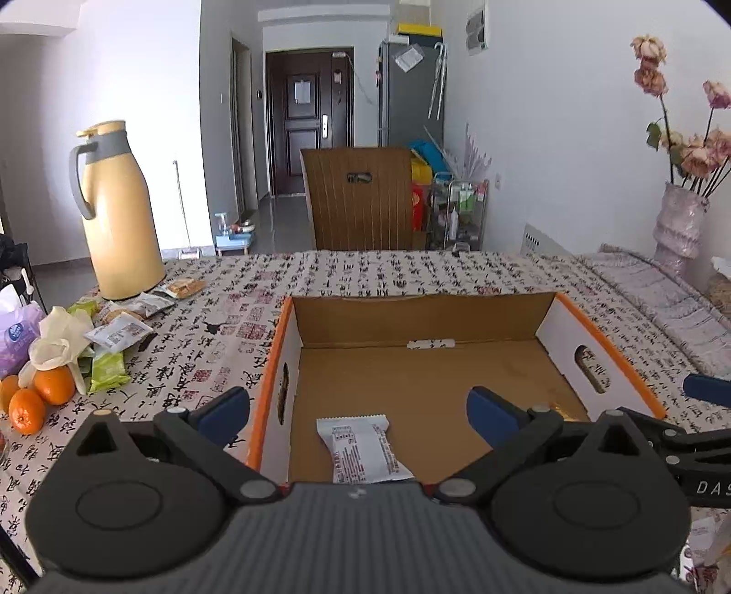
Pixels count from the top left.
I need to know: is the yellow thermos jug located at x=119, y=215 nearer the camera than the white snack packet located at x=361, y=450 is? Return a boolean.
False
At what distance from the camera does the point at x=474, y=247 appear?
Approx. 207.3 centimeters.
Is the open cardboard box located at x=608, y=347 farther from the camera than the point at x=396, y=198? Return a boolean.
False
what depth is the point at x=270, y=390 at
Approx. 24.1 centimeters.
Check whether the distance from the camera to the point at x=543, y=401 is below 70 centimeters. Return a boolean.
True
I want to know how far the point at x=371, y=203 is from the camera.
Approx. 113.3 centimeters.
